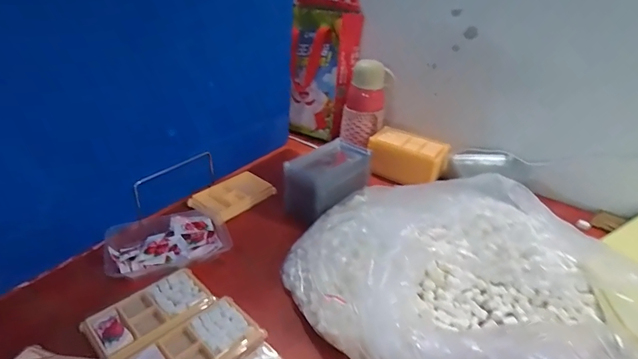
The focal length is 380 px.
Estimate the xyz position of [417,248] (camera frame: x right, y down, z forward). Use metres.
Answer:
(0.124, 0.088, 0.482)

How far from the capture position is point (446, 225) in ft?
1.875

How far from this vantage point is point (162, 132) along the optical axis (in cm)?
55.1

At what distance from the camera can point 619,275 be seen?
50.0 centimetres

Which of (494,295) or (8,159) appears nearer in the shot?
(8,159)

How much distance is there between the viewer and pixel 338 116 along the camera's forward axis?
89.2cm

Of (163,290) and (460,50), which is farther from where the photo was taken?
(460,50)

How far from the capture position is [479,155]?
783mm

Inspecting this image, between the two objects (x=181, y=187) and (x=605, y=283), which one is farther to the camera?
(x=181, y=187)

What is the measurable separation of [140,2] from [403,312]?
1.244 feet

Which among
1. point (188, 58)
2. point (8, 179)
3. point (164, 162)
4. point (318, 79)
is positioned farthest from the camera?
point (318, 79)

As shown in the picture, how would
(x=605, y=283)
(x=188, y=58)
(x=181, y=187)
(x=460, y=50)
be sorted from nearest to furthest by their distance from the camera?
1. (x=188, y=58)
2. (x=605, y=283)
3. (x=181, y=187)
4. (x=460, y=50)

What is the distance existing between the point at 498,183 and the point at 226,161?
48.1 centimetres

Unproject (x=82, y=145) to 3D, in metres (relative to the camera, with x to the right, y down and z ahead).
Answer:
(-0.287, -0.041, 0.464)

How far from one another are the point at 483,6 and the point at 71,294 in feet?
2.720

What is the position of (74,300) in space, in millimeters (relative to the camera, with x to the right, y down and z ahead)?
(-304, 151, 474)

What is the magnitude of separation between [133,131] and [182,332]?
25.9 cm

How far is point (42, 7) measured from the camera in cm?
25.6

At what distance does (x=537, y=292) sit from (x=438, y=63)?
1.614ft

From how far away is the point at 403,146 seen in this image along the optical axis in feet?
2.491

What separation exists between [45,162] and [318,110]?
0.593 metres

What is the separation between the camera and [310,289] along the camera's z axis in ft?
1.562

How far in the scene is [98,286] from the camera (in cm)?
48.6
